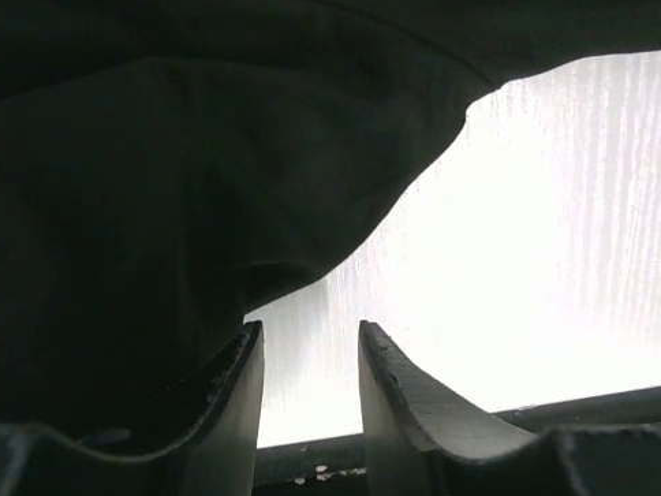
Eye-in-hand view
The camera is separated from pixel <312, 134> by 5.6 in.
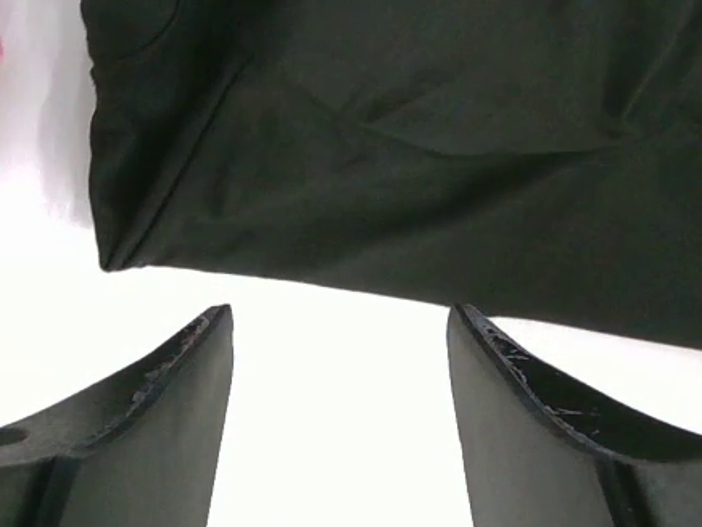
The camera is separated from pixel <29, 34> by 6.3 in.
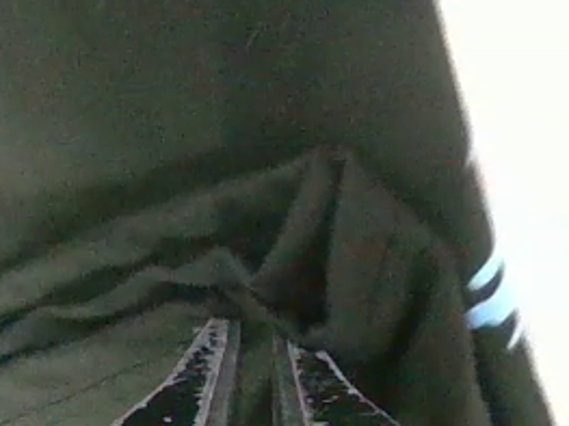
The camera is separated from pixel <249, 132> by 5.4 in.
